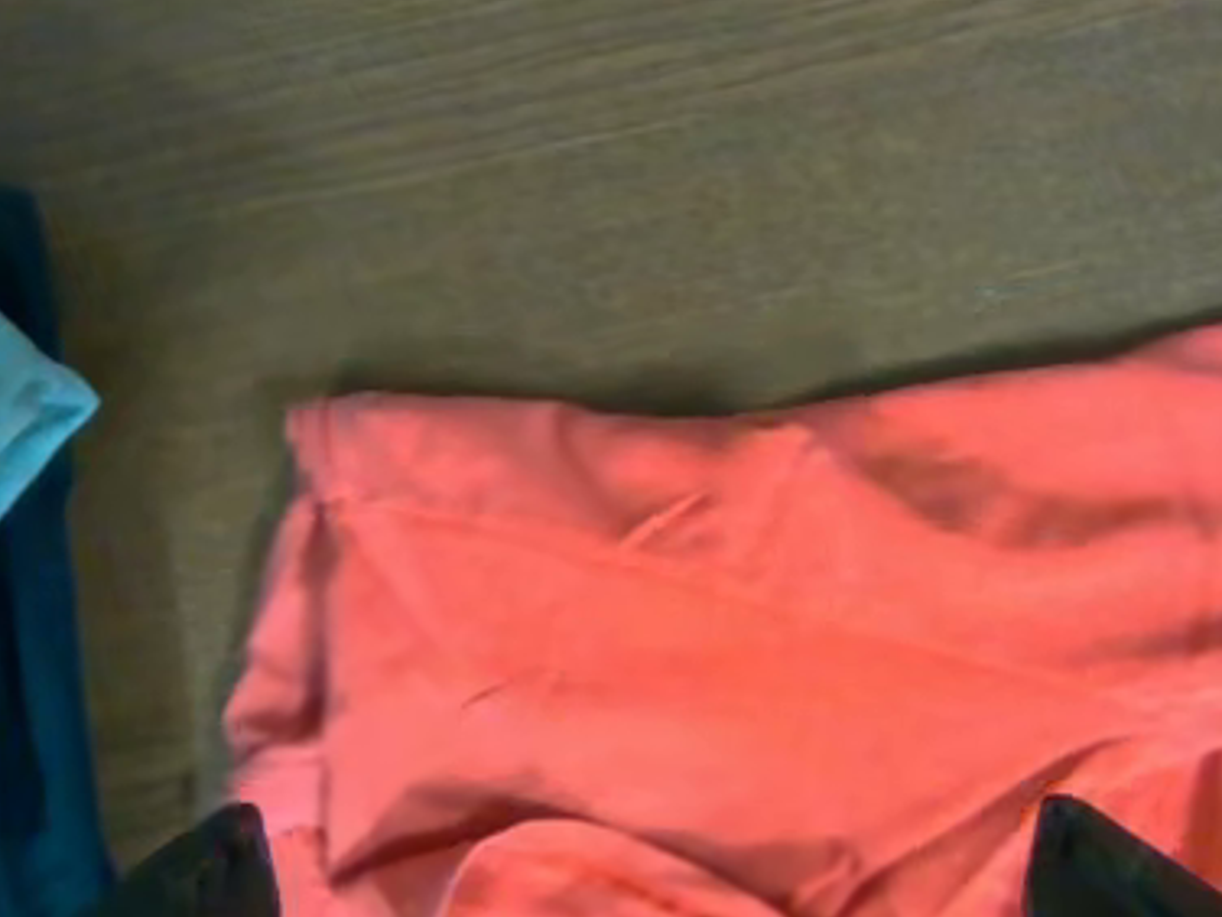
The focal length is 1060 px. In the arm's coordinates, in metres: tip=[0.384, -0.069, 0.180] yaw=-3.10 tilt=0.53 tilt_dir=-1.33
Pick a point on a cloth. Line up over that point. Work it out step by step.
Cloth: pixel (690, 671)
Going straight down, the gripper lands at: (734, 654)
Error right in the image ≈ -0.011 m
Error up in the image ≈ -0.006 m
Image right, in the arm's axes = (cos(yaw), sin(yaw)) = (cos(-3.10), sin(-3.10)) = (-0.999, -0.042)
Image up, in the arm's axes = (-sin(yaw), cos(yaw)) = (0.042, -0.999)
Move = error right × image right + error up × image up = -0.011 × (-0.999, -0.042) + (-0.006) × (0.042, -0.999) = (0.011, 0.006) m
Target = tip + move = (0.384, -0.069) + (0.011, 0.006) = (0.395, -0.063) m
Distance to move = √(0.011² + 0.006²) = 0.013 m
Lined up before the move (within 0.02 m)? 0.013 < 0.02, so yes
